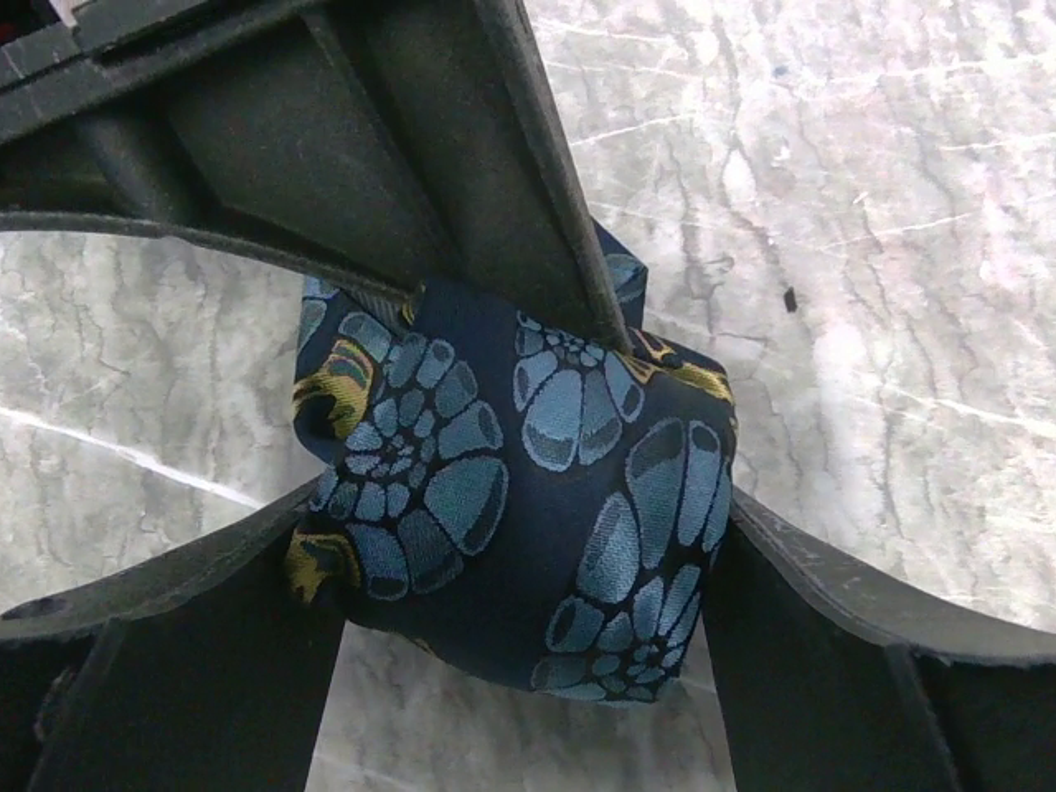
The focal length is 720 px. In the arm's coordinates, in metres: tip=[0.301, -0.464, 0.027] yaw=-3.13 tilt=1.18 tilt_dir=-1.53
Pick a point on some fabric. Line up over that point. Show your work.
Fabric: pixel (512, 528)
Where the gripper would land: (526, 483)
Error right in the image ≈ 0.003 m
Error up in the image ≈ -0.015 m
Image right, in the arm's axes = (cos(yaw), sin(yaw)) = (cos(-3.13), sin(-3.13)) = (-1.000, -0.012)
Image up, in the arm's axes = (-sin(yaw), cos(yaw)) = (0.012, -1.000)
Move = error right × image right + error up × image up = 0.003 × (-1.000, -0.012) + (-0.015) × (0.012, -1.000) = (-0.003, 0.015) m
Goal = tip + move = (0.301, -0.464) + (-0.003, 0.015) = (0.298, -0.449) m
Length of the move = √((-0.003)² + 0.015²) = 0.015 m
Lined up already (within 0.02 m)? 0.015 < 0.02, so yes
